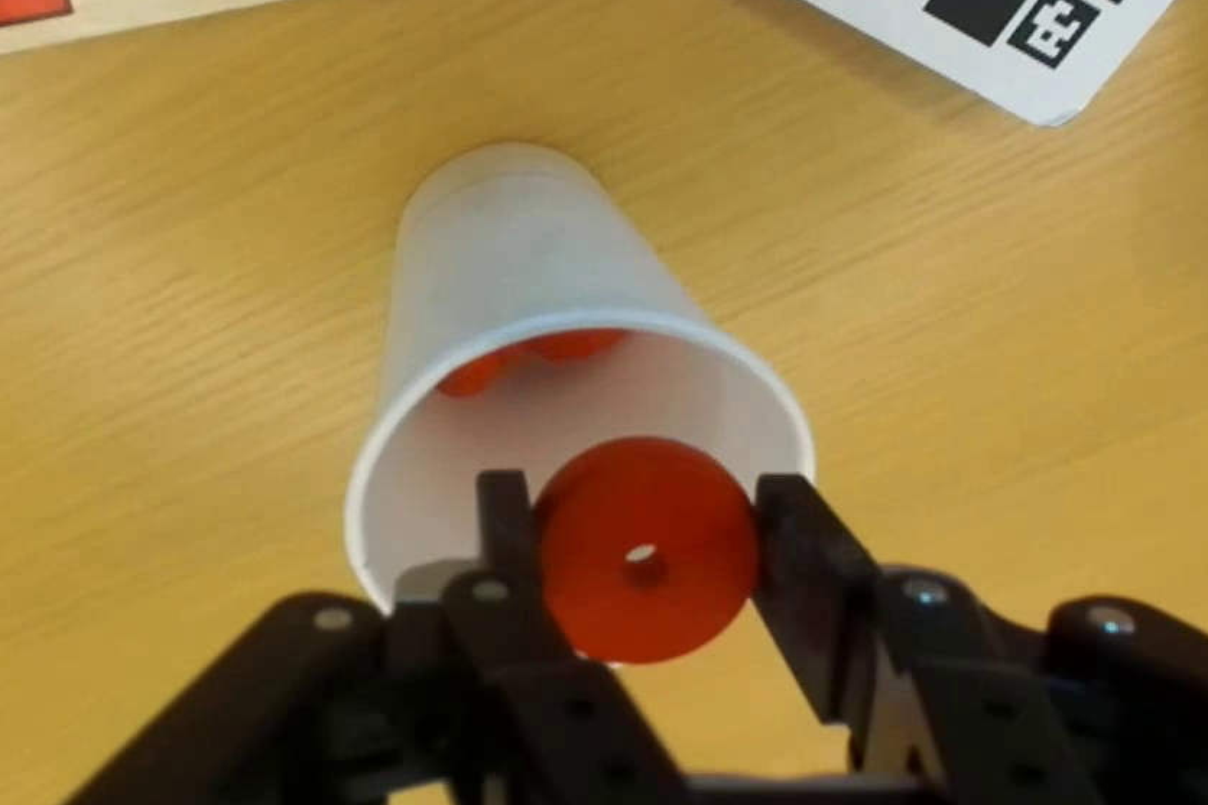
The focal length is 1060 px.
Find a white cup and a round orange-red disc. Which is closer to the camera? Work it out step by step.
White cup: pixel (523, 265), depth ≈ 18.9 cm
Round orange-red disc: pixel (645, 508), depth ≈ 16.1 cm
Depths: 16.1 < 18.9
Closer to the camera: round orange-red disc
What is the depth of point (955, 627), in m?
0.118
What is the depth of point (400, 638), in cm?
12.4
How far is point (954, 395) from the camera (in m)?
0.331
